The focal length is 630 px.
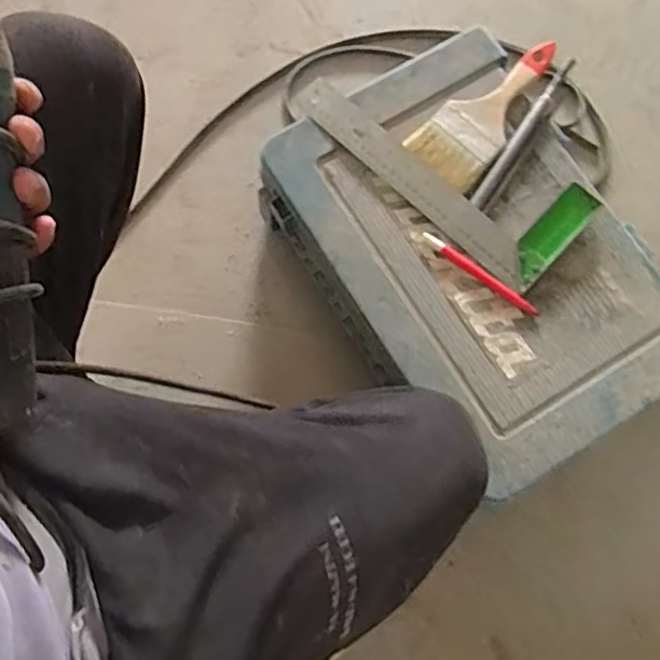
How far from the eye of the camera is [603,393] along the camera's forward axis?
59.0 centimetres

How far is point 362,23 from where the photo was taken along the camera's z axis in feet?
2.66

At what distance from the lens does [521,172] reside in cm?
64.5

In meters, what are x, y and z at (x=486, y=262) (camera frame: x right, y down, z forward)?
(0.154, -0.066, 0.622)

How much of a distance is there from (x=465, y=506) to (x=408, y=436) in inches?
2.80

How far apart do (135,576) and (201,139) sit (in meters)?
0.55

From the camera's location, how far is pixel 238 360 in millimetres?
720

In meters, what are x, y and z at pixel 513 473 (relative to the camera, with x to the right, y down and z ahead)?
(0.166, 0.130, 0.572)

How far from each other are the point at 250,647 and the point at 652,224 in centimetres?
63.5

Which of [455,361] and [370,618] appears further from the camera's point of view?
[455,361]

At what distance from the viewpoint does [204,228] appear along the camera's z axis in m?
0.75

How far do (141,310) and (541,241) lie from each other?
43.7 centimetres

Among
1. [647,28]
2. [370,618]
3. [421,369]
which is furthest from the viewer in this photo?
[647,28]

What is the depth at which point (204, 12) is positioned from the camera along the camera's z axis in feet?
2.69

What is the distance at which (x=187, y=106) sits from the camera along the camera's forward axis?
78.5 centimetres

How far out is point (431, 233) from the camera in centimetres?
63.1

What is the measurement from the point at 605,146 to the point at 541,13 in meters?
0.20

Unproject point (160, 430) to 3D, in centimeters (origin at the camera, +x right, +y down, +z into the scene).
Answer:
(-11.1, 6.6, 41.4)

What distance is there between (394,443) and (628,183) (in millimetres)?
496

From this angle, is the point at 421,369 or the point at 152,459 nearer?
the point at 152,459

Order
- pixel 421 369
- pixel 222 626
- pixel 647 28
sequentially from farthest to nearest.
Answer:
pixel 647 28 → pixel 421 369 → pixel 222 626

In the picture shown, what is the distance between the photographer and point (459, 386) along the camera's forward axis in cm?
59.4

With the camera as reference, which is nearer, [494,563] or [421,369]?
[421,369]
